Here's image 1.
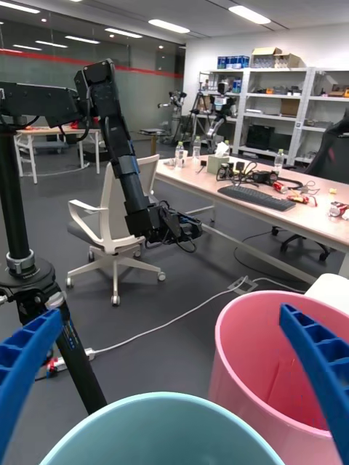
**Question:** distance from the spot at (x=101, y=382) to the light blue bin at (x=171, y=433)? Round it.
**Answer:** 1.3 meters

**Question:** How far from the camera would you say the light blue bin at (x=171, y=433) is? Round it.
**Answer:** 0.2 meters

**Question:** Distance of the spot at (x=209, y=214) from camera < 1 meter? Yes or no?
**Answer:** No

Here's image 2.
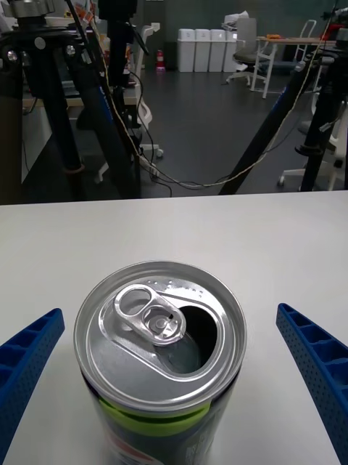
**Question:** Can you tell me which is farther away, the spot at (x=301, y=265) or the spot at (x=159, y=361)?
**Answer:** The spot at (x=301, y=265)

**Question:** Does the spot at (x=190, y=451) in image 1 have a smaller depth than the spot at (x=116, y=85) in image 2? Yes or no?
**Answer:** Yes

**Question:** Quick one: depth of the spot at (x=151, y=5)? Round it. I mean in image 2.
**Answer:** 5.2 meters

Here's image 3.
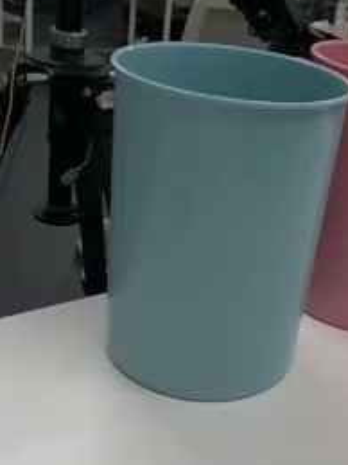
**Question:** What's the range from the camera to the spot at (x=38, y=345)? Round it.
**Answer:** 0.6 meters

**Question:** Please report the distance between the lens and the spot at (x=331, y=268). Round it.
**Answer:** 0.6 meters

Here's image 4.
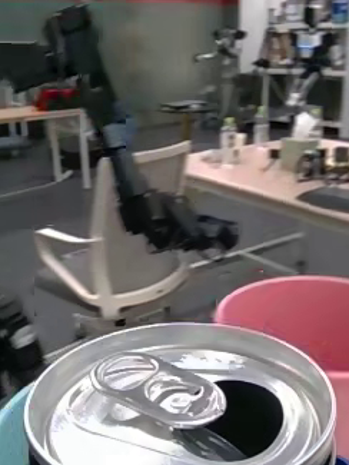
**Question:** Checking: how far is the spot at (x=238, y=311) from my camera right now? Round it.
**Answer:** 0.5 meters

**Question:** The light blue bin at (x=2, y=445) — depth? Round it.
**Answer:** 0.3 meters

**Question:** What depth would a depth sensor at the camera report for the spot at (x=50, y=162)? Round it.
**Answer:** 6.3 meters

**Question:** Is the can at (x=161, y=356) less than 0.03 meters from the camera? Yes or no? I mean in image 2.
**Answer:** No

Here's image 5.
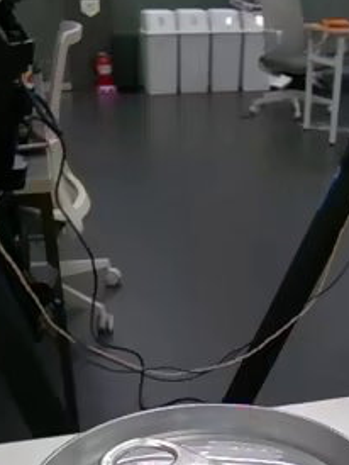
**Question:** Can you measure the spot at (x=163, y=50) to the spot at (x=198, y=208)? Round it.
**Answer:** 3.2 meters

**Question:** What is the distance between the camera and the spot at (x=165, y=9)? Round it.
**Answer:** 6.5 meters

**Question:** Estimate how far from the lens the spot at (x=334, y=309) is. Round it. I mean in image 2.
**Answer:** 0.2 meters

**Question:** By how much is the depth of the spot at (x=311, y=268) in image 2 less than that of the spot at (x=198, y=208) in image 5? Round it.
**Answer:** 3.2 meters

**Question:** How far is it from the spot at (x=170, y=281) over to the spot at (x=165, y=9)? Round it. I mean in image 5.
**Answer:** 4.5 meters

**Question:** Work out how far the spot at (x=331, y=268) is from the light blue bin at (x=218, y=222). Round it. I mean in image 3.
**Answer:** 0.2 meters

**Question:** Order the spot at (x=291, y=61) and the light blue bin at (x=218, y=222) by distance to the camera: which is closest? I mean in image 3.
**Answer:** The light blue bin at (x=218, y=222)

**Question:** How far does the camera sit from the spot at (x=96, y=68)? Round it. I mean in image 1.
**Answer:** 0.4 meters

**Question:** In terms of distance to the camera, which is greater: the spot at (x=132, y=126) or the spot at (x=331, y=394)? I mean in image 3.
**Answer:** The spot at (x=331, y=394)

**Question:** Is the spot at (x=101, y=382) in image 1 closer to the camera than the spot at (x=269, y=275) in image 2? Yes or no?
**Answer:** No

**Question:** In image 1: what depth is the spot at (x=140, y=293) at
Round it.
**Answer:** 2.0 meters

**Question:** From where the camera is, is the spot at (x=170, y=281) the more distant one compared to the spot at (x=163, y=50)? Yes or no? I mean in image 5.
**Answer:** No

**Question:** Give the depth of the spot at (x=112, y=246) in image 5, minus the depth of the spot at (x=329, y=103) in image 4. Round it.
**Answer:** -4.8 meters

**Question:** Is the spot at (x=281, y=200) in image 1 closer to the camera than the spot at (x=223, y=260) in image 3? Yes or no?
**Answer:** No

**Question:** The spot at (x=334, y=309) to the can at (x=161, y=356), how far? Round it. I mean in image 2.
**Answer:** 0.2 meters

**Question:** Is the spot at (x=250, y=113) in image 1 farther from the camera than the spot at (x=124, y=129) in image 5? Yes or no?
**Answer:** Yes

